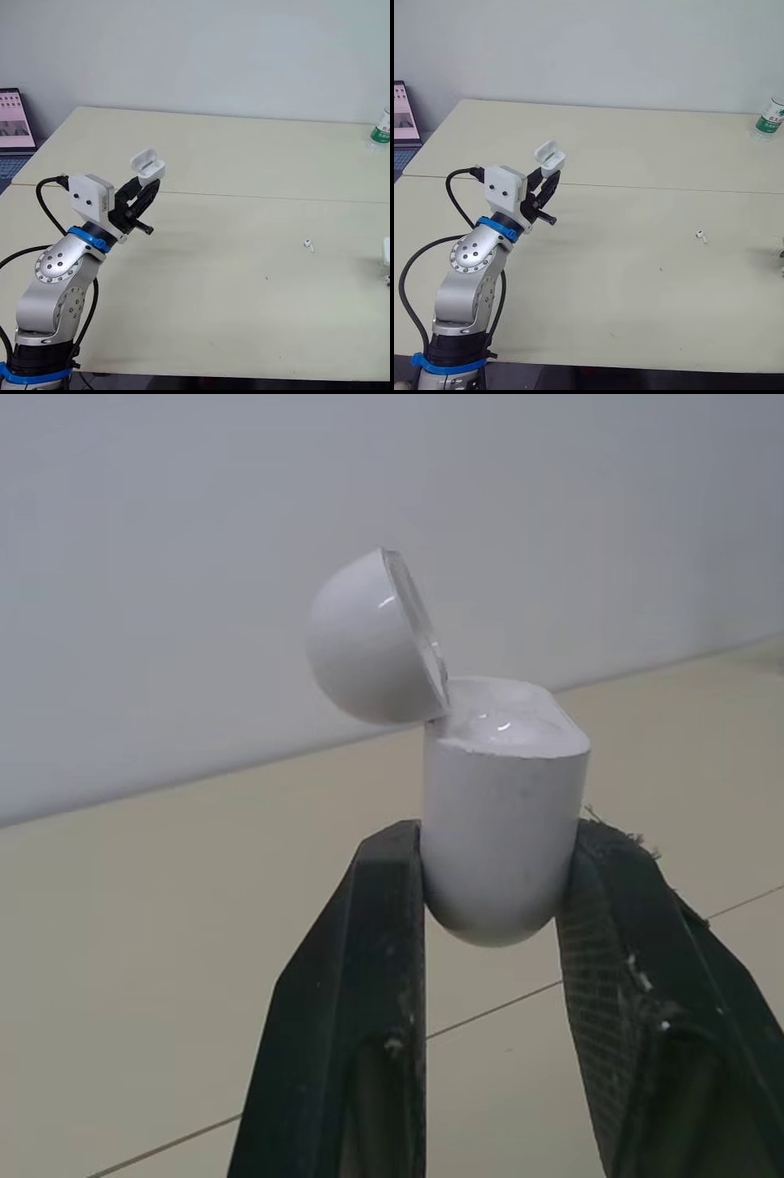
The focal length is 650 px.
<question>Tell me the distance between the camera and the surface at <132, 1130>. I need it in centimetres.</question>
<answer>25.3 cm</answer>
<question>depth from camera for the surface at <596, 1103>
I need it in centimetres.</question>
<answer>7.1 cm</answer>
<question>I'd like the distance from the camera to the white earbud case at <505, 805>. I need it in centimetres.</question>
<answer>7.5 cm</answer>
